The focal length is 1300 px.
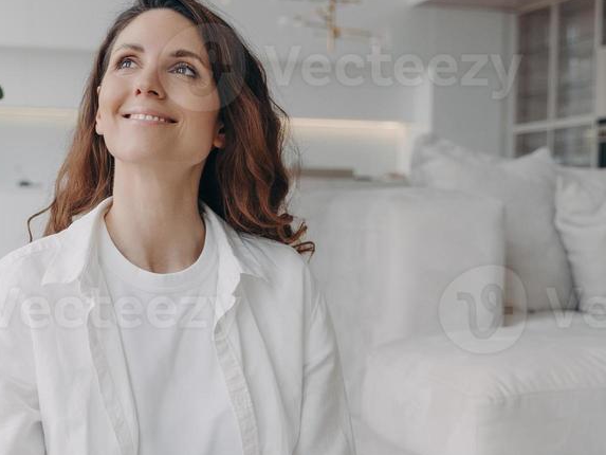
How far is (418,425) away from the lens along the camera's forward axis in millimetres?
2615

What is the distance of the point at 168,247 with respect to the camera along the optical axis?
1.60 meters

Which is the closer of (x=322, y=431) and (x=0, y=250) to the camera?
(x=322, y=431)

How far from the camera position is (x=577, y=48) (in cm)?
825

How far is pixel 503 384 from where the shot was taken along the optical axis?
2.41 metres

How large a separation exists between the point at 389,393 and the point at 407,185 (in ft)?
2.50

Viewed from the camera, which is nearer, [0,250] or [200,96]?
[200,96]

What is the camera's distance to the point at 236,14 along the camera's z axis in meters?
8.24

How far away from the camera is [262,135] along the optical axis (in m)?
1.66

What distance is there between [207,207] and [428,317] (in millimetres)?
1334

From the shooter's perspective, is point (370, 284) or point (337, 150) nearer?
point (370, 284)

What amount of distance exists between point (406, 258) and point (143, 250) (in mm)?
1413

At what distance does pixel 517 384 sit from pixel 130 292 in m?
1.08

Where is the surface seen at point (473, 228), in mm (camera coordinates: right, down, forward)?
(383, 3, 2954)

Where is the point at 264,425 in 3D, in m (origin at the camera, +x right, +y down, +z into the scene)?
(-0.05, 0.24, 1.53)

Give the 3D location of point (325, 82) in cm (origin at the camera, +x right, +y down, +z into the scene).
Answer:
(14, -93, 850)

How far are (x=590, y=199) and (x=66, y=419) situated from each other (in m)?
2.06

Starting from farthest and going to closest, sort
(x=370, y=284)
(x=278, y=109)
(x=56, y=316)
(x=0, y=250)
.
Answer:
(x=0, y=250)
(x=370, y=284)
(x=278, y=109)
(x=56, y=316)

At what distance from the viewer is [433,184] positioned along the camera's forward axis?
11.0 feet

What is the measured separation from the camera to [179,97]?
1.56 metres

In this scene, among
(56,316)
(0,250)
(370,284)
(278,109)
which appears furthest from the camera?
(0,250)

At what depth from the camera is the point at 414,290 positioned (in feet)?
9.63

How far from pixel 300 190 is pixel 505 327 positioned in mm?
844
